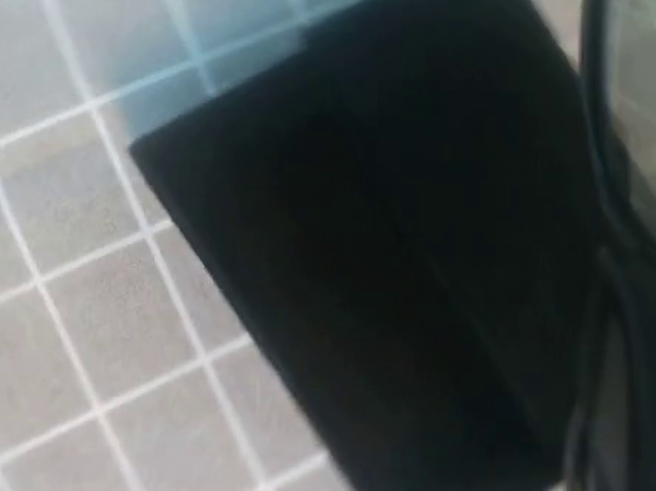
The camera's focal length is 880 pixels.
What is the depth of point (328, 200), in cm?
30.4
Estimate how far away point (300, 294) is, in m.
0.302
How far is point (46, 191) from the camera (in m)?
0.309
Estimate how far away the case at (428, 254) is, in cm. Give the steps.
Physical size ≈ 13.2 cm
Opposite edges: (269, 361), (587, 149)
Apparent size = √((587 − 269)² + (361 − 149)²) = 382 px
Distance = focal length × physical size / apparent size = 880 × 13.2 / 382 = 30.4 cm
